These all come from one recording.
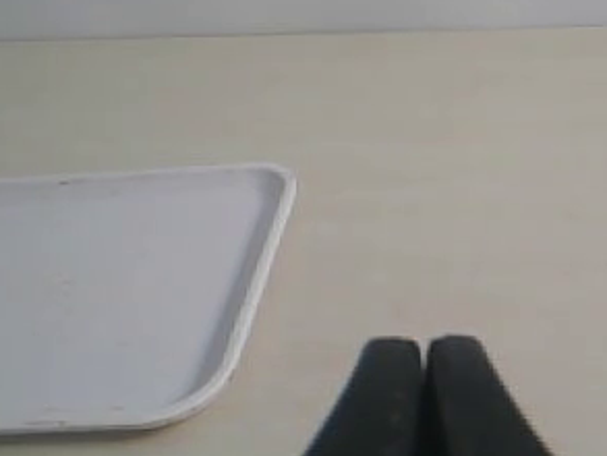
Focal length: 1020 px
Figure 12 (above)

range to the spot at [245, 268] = 0.491 m
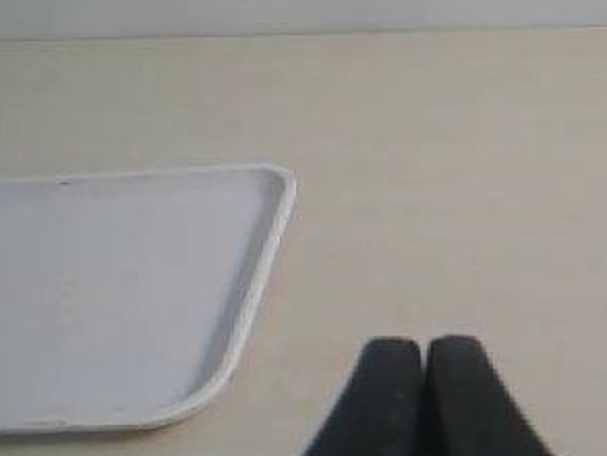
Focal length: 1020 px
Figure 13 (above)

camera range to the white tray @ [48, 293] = 0.506 m
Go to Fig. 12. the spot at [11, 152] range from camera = 0.641 m
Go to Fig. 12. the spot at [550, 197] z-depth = 0.494 m
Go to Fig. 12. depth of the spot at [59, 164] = 0.617 m
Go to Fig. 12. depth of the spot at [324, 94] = 0.637 m
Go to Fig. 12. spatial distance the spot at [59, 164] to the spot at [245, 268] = 0.180 m
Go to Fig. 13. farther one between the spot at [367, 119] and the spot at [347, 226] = The spot at [367, 119]
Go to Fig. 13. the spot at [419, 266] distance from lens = 0.469 m
